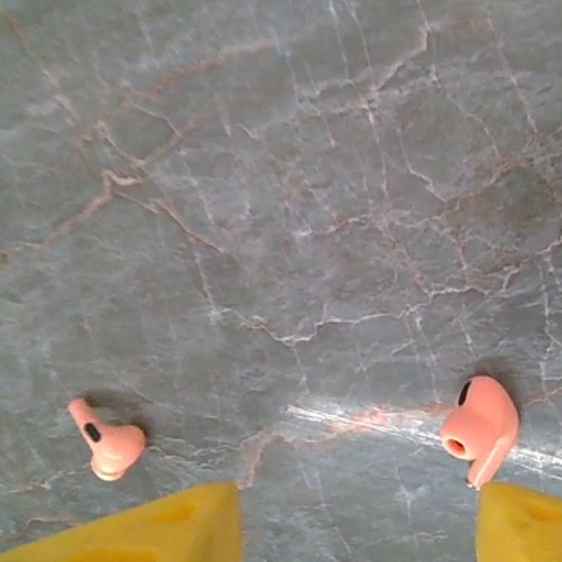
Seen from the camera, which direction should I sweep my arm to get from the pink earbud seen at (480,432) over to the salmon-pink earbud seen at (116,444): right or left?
left
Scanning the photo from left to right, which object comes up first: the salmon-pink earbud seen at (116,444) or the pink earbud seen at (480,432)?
the salmon-pink earbud
